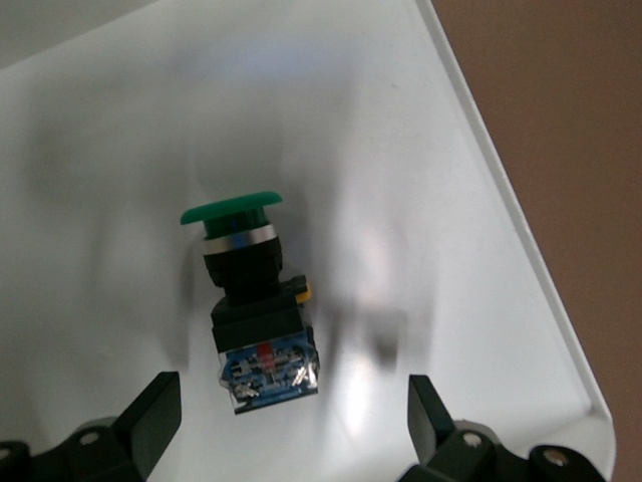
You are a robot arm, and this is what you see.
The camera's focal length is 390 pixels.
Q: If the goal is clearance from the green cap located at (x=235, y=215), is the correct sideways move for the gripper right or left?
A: right
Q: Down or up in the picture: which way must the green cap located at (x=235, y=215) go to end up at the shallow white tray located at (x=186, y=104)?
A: up
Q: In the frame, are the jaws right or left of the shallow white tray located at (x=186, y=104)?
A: right
